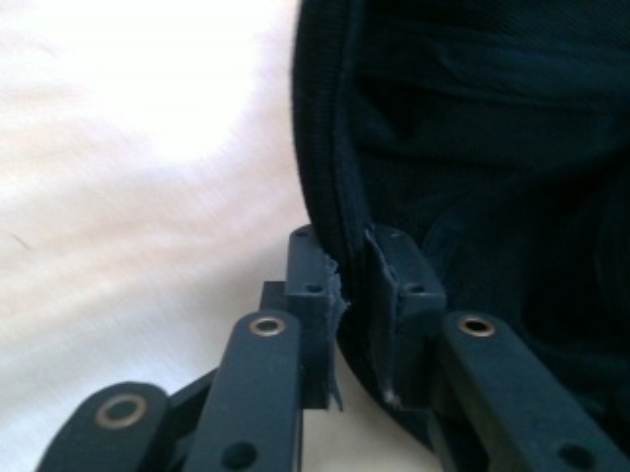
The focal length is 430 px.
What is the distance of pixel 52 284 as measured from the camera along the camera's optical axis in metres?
0.120

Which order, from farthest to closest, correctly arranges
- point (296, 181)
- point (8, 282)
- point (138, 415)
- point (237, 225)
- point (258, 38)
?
point (258, 38) → point (296, 181) → point (237, 225) → point (8, 282) → point (138, 415)

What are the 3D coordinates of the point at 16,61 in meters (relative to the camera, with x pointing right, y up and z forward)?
(-0.119, 0.069, 0.165)

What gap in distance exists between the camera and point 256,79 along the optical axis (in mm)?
207

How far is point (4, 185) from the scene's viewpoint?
0.437ft

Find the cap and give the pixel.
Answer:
(518,148)

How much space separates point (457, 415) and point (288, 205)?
11.0cm

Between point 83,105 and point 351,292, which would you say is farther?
point 83,105

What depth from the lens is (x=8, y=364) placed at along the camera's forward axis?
0.105m

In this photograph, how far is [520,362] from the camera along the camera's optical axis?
0.064 m

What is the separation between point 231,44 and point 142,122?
7.8 centimetres

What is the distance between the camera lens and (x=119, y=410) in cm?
5.7

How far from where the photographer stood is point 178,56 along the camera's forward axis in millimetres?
199

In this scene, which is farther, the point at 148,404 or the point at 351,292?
the point at 351,292

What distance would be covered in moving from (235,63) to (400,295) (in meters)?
0.173

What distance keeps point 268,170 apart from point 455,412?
12.5cm

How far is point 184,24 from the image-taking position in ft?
0.709

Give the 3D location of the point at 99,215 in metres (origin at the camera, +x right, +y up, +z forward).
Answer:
(-0.071, 0.007, 0.138)
